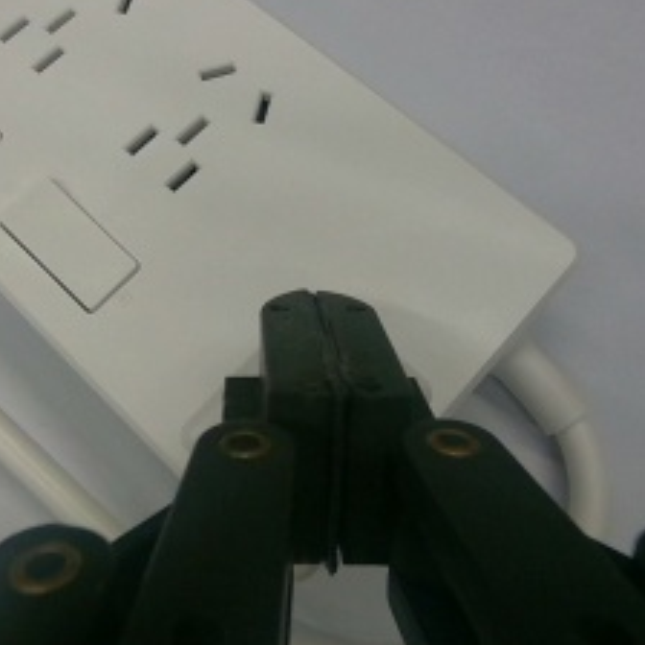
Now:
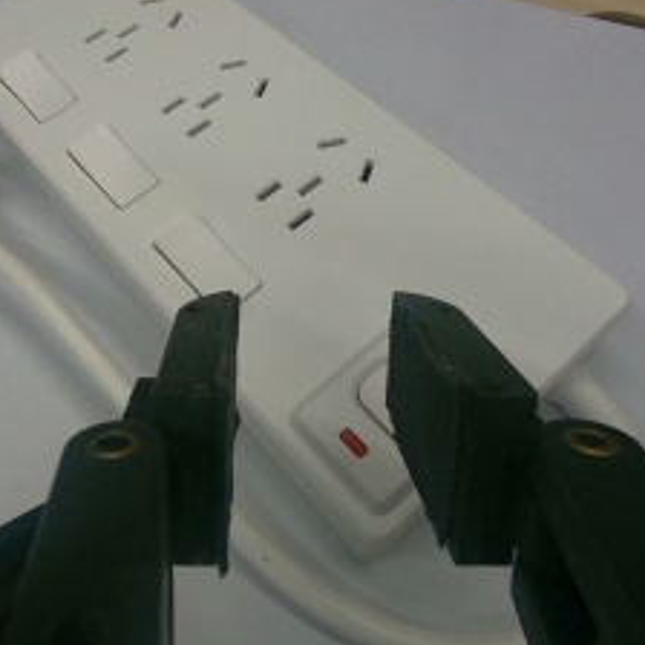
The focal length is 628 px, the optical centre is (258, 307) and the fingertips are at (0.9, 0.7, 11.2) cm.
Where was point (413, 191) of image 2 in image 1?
[321, 131]
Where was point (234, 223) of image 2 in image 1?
[99, 186]
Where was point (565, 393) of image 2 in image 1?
[508, 367]
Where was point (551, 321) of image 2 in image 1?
[486, 289]
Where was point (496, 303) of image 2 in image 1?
[424, 273]
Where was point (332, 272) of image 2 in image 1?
[225, 244]
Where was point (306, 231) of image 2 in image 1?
[191, 192]
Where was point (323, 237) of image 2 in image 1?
[212, 199]
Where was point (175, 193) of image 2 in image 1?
[22, 150]
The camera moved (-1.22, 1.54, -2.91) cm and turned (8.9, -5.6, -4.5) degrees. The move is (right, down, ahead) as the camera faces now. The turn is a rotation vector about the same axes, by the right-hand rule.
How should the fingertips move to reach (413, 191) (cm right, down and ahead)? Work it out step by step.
In image 1: (321, 131)
Lens distortion: small
Without the rotation = (321, 131) rotated by (-8.9, 5.6, 4.5) degrees = (391, 238)
Parallax in y = 238 - 191 = 47 px
Pixels from centre = 238 - 307 = -69 px
Depth = (focal length × move down - pixels from centre × move ahead) / parallax = (628 × 1.54 - (-69) × (-2.91)) / 47 = (967.12 - 200.79) / 47 = 766.33 / 47 = 16.3 cm
Right of the camera = (x - centre x) × depth / focal length = (413 - 258) × 16.3 / 628 = 4.0 cm
Down from the camera = (y - centre y) × depth / focal length = (191 - 307) × 16.3 / 628 = -3.0 cm
Offset = (right, down, depth) - fingertips = (4.0, -3.0, 16.3) - (0.9, 0.7, 11.2) = (3.1, -3.7, 5.1) cm
Is that point where the fingertips would close? no
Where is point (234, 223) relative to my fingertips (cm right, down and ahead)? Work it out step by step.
In image 1: (99, 186)
Lens distortion: small
Without the rotation = (99, 186) rotated by (-8.9, 5.6, 4.5) degrees = (171, 277)
Parallax in x = 171 - 234 = -63 px
Pixels from centre = 171 - 258 = -87 px
Depth = (focal length × move right - pixels from centre × move ahead) / parallax = (628 × (-1.22) - (-87) × (-2.91)) / (-63) = (-766.16 - 253.17) / (-63) = -1019.33 / (-63) = 16.2 cm
Right of the camera = (x - centre x) × depth / focal length = (234 - 258) × 16.2 / 628 = -0.6 cm
Down from the camera = (y - centre y) × depth / focal length = (223 - 307) × 16.2 / 628 = -2.2 cm
Offset = (right, down, depth) - fingertips = (-0.6, -2.2, 16.2) - (0.9, 0.7, 11.2) = (-1.5, -2.9, 5.0) cm
Is that point where the fingertips would close? no
